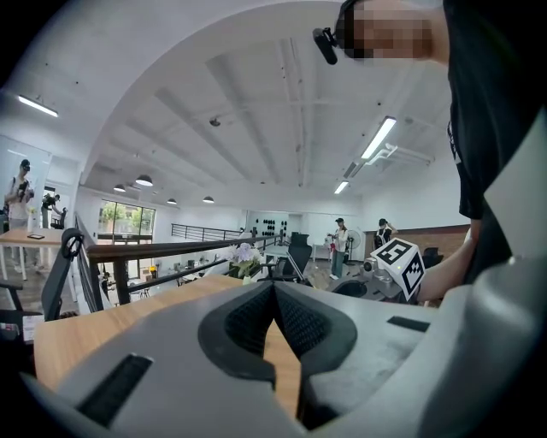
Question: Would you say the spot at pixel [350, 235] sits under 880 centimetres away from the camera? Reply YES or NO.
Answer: YES

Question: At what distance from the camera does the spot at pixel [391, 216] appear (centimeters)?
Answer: 330 centimetres

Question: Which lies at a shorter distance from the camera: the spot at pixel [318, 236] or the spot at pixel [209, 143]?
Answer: The spot at pixel [209, 143]

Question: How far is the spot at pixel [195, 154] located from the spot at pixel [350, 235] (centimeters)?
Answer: 701 centimetres

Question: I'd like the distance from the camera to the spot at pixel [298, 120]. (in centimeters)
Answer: 226 centimetres

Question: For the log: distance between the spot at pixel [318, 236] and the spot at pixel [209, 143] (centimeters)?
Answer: 537 centimetres

